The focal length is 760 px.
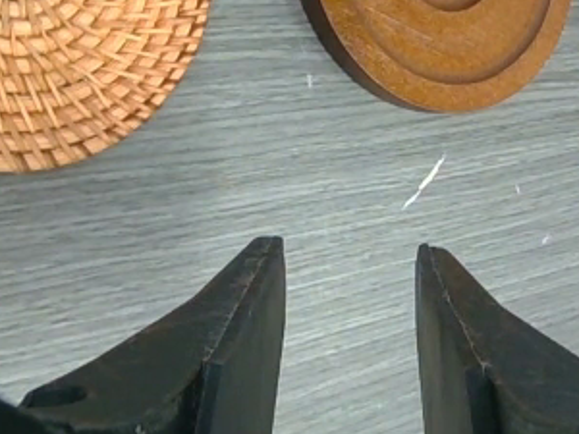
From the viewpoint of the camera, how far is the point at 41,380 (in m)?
0.218

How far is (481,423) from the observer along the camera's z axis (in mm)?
73

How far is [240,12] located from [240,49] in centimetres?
1.1

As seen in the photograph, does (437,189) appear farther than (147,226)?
Yes

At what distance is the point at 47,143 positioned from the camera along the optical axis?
8.12 inches

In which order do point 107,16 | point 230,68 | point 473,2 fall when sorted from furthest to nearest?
point 473,2
point 230,68
point 107,16

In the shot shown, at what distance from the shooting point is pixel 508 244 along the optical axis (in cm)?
28.0

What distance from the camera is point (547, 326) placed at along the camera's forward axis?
11.46 inches

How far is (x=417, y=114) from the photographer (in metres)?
0.258

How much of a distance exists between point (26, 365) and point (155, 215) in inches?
2.10

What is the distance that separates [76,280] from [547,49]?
6.97 inches

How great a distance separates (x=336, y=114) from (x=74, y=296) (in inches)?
3.82

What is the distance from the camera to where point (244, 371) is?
101 mm

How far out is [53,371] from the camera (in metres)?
0.219

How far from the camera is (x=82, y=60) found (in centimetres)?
20.8

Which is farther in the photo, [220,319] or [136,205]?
[136,205]

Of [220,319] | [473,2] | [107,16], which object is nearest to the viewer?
[220,319]

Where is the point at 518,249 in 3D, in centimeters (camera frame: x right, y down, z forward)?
(8.7, 1.2, 28.2)

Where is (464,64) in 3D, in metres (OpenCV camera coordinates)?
(0.060, -0.052, 0.252)

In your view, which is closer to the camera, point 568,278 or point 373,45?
point 373,45

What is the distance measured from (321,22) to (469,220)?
92 mm

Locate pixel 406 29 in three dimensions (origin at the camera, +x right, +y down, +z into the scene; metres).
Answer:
(0.038, -0.061, 0.241)

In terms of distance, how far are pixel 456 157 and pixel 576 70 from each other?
0.066 m
